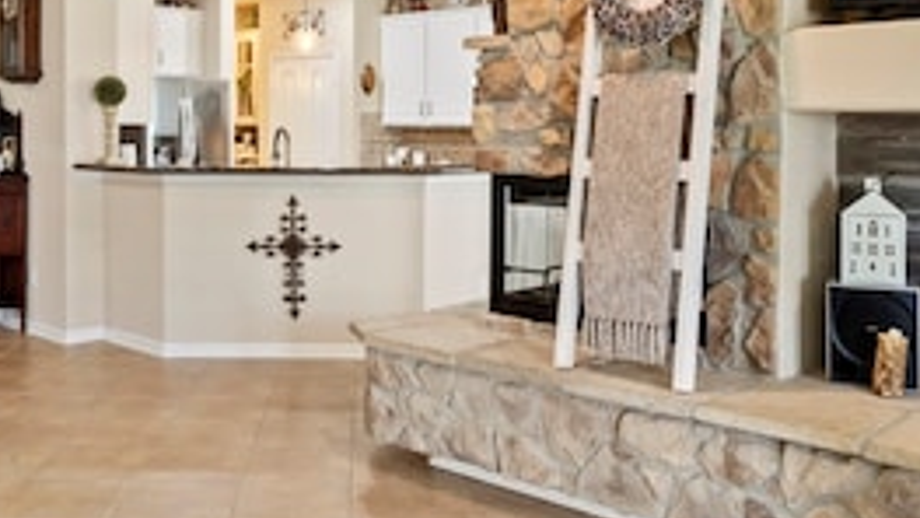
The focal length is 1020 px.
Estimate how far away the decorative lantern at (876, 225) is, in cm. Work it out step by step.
Endpoints: (872, 176), (872, 286)
True span: about 33.3 cm
Span in pixels = 286 - 176 = 110 px
Distance = focal length * true span / span in pixels = 1020 * 33.3 / 110 = 308.8 cm
